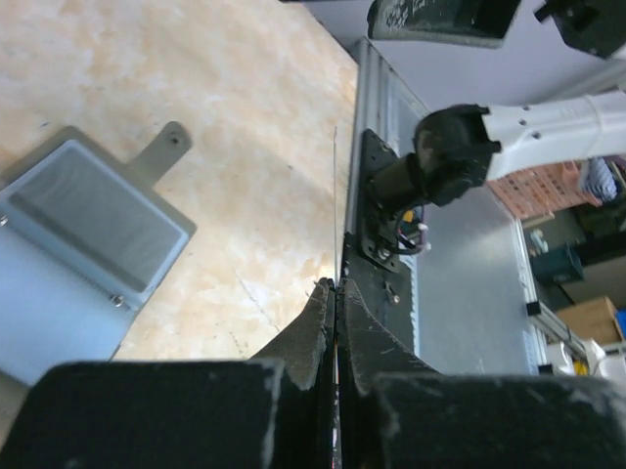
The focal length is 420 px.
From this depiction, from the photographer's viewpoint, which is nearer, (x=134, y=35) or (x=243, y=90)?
(x=134, y=35)

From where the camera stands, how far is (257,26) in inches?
18.70

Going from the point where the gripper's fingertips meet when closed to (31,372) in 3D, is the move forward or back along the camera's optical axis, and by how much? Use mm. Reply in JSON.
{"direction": "forward", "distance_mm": 48}

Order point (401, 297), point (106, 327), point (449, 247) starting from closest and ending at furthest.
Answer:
point (106, 327), point (401, 297), point (449, 247)

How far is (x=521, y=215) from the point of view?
943 mm

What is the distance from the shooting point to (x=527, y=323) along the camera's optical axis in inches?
30.92

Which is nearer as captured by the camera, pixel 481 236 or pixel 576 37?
pixel 576 37

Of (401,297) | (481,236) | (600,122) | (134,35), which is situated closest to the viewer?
(134,35)

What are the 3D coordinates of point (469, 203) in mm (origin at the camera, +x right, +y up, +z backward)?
(295, 58, -780)

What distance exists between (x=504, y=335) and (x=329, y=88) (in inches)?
18.96

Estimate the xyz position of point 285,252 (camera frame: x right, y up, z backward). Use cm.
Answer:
(-2.4, -1.6, -38.3)

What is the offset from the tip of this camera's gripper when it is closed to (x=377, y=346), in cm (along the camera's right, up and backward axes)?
(0.5, -0.4, 6.3)

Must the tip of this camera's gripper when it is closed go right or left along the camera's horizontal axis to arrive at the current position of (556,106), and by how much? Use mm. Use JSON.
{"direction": "right", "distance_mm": 240}

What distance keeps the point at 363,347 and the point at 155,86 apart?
12.62 inches

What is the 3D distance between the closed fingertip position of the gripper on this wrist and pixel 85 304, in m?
0.155

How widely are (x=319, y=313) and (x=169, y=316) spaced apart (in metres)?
0.200

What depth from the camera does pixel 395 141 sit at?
0.628 m

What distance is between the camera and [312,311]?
0.111 m

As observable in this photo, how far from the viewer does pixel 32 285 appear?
0.216 metres

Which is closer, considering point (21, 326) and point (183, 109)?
point (21, 326)

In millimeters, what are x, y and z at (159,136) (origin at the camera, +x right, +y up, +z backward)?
(-105, 68, -297)

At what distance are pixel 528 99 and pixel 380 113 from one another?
12.58 inches

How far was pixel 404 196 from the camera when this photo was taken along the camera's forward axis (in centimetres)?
48.0

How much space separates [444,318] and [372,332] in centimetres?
49.4

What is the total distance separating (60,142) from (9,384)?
148mm

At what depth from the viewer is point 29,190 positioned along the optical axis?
238mm

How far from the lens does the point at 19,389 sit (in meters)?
0.195
